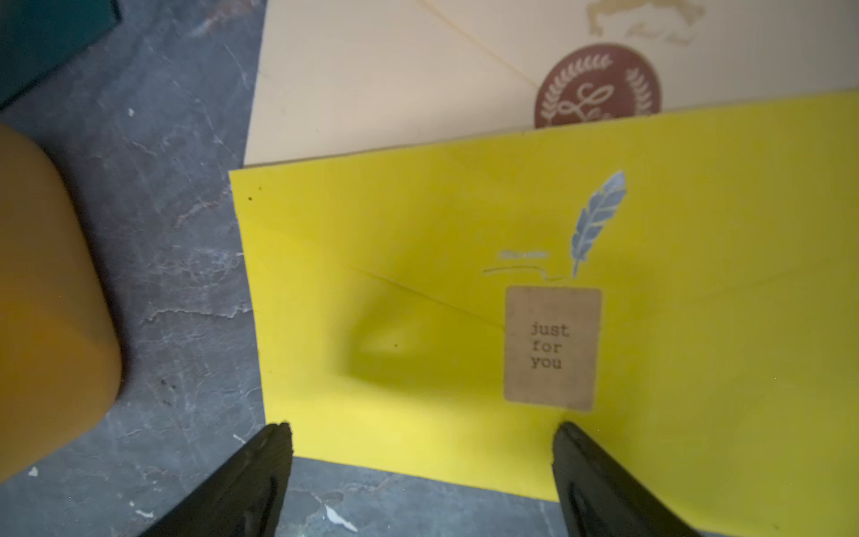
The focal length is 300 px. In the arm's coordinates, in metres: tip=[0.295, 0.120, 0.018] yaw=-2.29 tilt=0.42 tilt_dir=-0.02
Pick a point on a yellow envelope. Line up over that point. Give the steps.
Yellow envelope: pixel (392, 243)
Going straight down, the gripper lands at: (432, 414)
Gap right in the image ≈ -0.015 m
Gap up in the image ≈ 0.057 m
Image right, in the arm's axes = (cos(yaw), sin(yaw)) = (cos(-2.29), sin(-2.29)) = (-0.659, -0.752)
Image up, in the arm's axes = (-sin(yaw), cos(yaw)) = (0.752, -0.659)
Move = gap right * image right + gap up * image up = -0.015 * (-0.659, -0.752) + 0.057 * (0.752, -0.659) = (0.053, -0.026) m
New position = tip + move = (0.295, 0.120) + (0.053, -0.026) = (0.348, 0.094) m
Distance to move = sqrt(0.053^2 + (-0.026)^2) = 0.059 m
Lined up before moving (within 0.02 m)? 0.059 >= 0.02, so no
